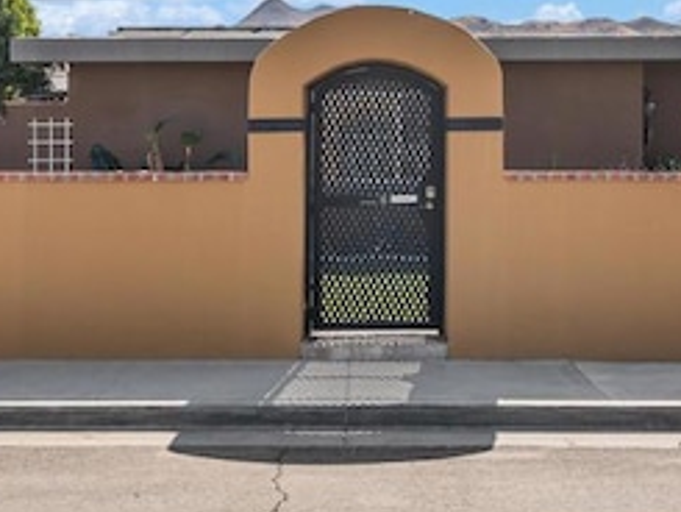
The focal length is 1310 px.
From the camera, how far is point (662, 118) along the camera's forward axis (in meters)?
19.2

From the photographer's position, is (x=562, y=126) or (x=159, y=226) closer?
(x=159, y=226)

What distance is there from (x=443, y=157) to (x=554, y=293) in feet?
4.72

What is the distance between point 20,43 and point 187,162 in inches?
118

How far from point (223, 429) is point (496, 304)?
2.86 m

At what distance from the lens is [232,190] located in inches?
420

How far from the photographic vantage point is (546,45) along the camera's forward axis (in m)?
18.0

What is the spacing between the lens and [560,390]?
370 inches

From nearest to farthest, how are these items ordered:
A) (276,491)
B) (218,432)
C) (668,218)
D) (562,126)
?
(276,491) < (218,432) < (668,218) < (562,126)

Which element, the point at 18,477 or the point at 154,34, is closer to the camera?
the point at 18,477

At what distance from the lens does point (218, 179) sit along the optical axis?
10644 millimetres

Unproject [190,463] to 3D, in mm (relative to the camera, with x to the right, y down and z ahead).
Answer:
(-879, 1213, 7858)

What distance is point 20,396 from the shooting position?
943 cm

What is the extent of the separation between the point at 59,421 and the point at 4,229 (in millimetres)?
2451

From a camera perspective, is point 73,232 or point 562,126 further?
point 562,126

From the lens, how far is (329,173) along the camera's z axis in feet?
35.4

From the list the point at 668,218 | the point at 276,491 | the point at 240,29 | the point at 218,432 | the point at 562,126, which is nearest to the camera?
the point at 276,491

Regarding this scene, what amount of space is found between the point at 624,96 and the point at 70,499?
13092 millimetres

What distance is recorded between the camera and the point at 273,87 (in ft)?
34.7

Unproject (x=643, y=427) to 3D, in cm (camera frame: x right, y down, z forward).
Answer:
(204, 115, 879)

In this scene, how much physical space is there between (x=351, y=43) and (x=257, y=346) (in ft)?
8.47

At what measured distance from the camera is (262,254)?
10.7 meters

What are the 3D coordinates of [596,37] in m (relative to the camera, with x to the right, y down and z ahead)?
(3.62, -3.09, 18.17)
